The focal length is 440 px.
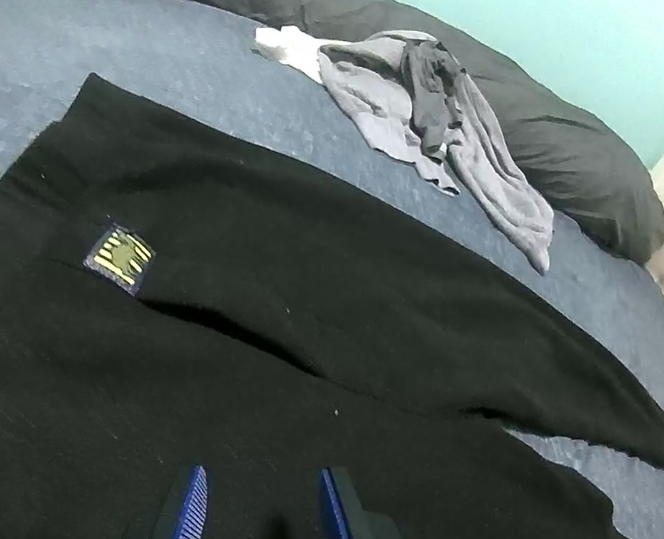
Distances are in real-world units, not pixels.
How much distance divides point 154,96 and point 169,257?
23.8 cm

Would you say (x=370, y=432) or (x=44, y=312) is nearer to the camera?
(x=44, y=312)

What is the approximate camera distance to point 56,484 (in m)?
0.111

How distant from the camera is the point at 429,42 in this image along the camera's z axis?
71.1 centimetres

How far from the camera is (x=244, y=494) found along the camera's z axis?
148 millimetres

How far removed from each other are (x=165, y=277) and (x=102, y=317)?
4.0 cm

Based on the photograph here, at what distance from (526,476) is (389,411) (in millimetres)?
106

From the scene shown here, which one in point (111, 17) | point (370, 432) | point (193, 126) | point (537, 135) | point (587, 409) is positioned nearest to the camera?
point (370, 432)

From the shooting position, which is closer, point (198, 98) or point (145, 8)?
point (198, 98)

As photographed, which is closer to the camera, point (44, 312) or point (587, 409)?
point (44, 312)

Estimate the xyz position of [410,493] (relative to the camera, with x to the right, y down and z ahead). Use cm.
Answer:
(4.0, 10.3, 18.9)

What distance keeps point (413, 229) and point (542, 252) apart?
13.31 inches

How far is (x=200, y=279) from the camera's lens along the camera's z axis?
203 mm

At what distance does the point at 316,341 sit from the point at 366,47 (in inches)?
25.10

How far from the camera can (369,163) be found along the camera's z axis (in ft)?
1.629

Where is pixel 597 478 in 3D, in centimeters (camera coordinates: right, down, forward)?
(26.7, 18.2, 33.9)

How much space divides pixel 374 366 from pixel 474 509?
0.096m

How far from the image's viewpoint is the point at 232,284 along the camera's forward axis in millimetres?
213

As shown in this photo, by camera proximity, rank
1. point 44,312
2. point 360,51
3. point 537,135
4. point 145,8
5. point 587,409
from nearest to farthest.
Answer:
point 44,312 < point 587,409 < point 145,8 < point 360,51 < point 537,135

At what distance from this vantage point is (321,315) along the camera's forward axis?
0.792 feet

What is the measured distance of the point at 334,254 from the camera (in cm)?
28.8

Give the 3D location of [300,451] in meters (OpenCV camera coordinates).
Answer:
(-0.012, 0.076, 0.175)

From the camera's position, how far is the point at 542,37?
99.0 centimetres
